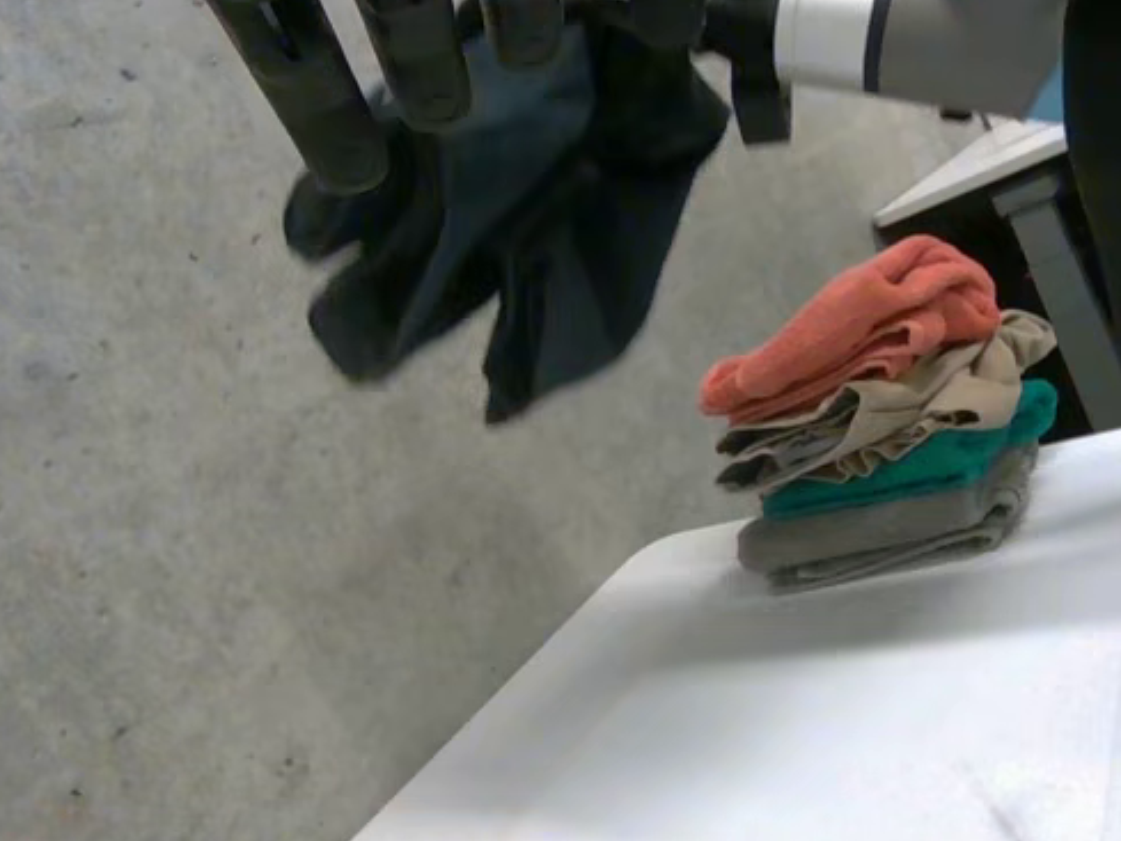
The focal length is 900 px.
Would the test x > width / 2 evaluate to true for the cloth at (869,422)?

Yes.

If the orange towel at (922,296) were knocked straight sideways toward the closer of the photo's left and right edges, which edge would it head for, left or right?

Right.

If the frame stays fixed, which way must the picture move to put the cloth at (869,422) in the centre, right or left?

Left.

